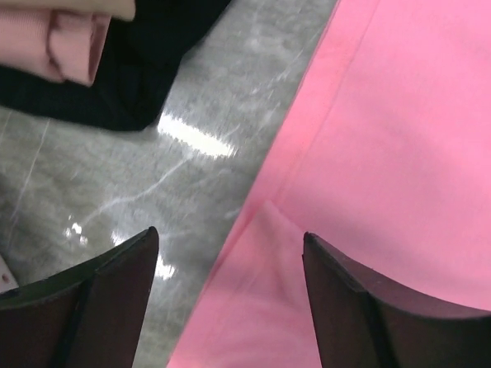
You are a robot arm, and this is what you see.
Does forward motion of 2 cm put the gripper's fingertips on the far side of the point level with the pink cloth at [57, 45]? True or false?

False.

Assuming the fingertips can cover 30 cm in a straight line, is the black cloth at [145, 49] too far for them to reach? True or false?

False.

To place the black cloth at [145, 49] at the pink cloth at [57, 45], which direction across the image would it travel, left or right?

Left.

